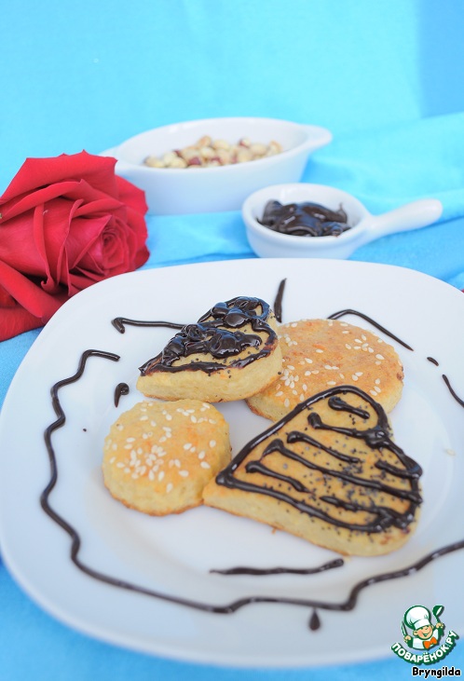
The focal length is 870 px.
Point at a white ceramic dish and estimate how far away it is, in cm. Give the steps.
Pixel: (214, 179)
Edges: (121, 175), (330, 140)
Size in pixels = √((330 - 121)² + (175 - 140)²) = 212 px
Actual size ≈ 14.1 cm
Depth = focal length · actual size / size in pixels = 870 · 14.1 / 212 = 57.9 cm
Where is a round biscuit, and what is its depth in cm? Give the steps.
Pixel: (329, 366)
Edges: (247, 400), (398, 357)
Size in pixels = √((398 - 247)² + (400 - 357)²) = 157 px
Actual size ≈ 7.6 cm
Depth = focal length · actual size / size in pixels = 870 · 7.6 / 157 = 42.1 cm
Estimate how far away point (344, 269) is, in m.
0.475
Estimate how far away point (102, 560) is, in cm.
34.2
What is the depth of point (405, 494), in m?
0.353
